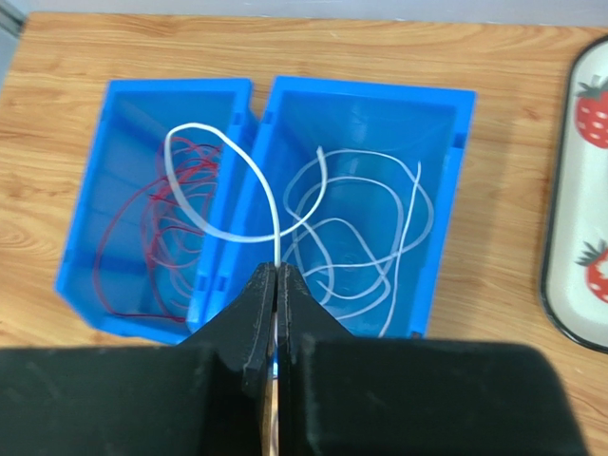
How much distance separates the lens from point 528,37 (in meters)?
0.394

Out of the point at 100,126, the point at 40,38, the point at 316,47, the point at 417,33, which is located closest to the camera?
the point at 100,126

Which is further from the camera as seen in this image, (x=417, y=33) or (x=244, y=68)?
(x=244, y=68)

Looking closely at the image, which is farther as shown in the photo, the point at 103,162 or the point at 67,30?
the point at 67,30

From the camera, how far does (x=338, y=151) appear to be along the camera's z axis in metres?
0.400

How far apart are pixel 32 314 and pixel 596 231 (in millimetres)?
601

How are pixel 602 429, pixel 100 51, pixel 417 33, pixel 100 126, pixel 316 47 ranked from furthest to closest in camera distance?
pixel 100 51 → pixel 316 47 → pixel 417 33 → pixel 100 126 → pixel 602 429

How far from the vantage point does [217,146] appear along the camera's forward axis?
44.4 centimetres

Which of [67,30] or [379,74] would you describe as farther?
[67,30]

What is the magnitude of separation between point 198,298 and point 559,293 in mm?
287

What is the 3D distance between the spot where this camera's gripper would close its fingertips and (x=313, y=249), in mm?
258

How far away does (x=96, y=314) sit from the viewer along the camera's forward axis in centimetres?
38.5

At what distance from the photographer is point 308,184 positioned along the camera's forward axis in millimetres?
419

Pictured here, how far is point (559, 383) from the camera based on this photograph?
3.4cm

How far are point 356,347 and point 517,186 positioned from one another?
386mm

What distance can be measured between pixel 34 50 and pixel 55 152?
0.609 ft

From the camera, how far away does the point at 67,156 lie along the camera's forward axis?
52.2cm

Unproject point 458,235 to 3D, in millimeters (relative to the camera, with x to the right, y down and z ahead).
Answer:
(137, 6, 376)

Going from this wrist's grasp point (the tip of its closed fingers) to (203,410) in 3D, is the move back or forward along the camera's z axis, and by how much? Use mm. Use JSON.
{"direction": "back", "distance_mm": 115}

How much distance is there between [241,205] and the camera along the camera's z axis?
0.313 metres

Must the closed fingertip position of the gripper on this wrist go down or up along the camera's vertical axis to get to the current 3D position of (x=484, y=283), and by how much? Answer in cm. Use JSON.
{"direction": "down", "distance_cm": 3.1}

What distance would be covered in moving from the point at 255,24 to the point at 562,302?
42.7 cm

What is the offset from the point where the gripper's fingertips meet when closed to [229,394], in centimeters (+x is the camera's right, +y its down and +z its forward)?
(0.3, 0.3, -10.1)

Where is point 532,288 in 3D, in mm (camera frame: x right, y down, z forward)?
(189, 50, 353)

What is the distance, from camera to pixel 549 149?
14.58 inches

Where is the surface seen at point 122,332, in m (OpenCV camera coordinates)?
(-0.176, 0.102, 0.383)

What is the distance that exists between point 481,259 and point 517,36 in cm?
21.6
